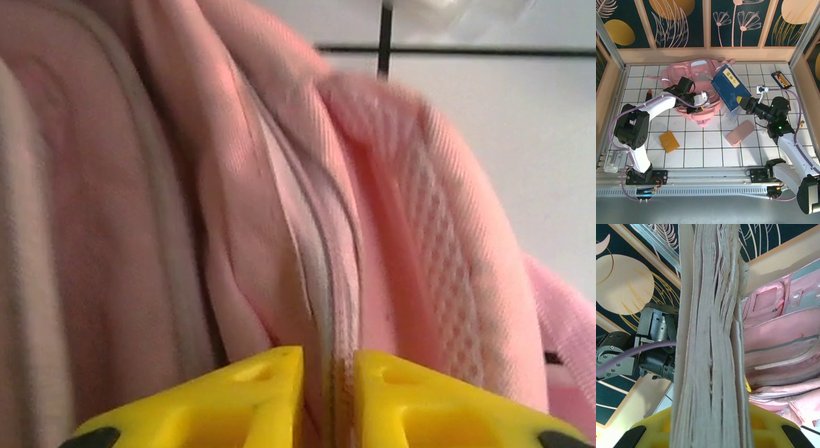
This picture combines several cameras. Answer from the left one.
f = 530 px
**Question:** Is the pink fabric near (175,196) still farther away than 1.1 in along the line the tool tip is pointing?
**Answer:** Yes.

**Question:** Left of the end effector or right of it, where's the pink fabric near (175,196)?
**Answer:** Left.

